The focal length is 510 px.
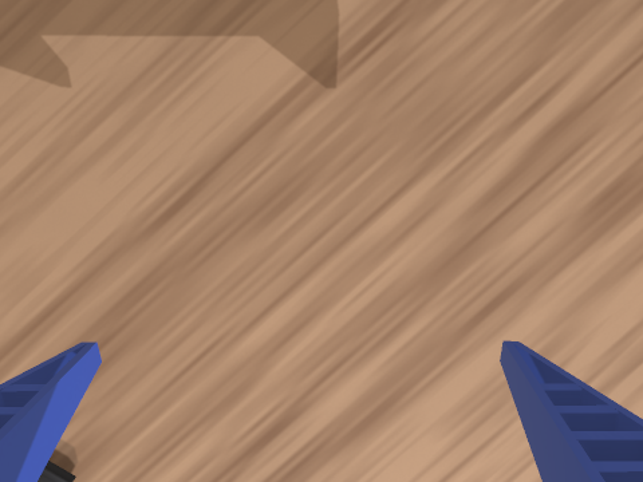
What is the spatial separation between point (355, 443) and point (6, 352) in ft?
0.423

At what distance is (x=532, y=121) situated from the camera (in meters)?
0.172

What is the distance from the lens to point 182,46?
6.96 inches

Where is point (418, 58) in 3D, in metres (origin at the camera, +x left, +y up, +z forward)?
(-0.034, 0.063, 0.173)

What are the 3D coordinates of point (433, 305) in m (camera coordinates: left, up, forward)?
(-0.040, -0.023, 0.177)

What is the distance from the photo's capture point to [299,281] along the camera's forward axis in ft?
0.587

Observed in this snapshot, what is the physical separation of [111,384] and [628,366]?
0.184 meters

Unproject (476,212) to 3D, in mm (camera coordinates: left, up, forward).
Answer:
(-54, 10, 174)

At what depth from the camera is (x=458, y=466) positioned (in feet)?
0.588

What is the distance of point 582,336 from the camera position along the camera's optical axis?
17.5cm

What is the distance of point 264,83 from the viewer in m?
0.176

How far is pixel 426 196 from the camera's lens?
0.175m

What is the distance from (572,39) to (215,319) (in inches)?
6.20

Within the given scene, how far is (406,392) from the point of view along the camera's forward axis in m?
0.179

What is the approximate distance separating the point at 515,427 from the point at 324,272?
8.8 centimetres

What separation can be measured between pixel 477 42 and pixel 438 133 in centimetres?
3.4

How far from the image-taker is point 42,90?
0.180 m

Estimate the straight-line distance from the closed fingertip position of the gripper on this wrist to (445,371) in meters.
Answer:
0.095

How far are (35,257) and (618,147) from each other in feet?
0.680
